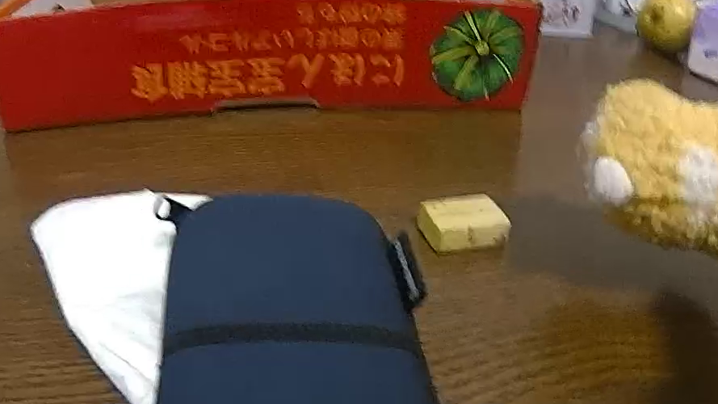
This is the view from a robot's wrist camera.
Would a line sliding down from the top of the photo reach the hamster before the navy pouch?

yes

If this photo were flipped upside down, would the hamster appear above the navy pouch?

no

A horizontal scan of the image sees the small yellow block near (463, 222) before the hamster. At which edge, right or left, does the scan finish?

right

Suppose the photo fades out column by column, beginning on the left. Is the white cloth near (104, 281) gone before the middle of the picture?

yes

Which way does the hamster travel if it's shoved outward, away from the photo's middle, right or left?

right

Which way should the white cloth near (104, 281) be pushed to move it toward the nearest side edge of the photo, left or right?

left

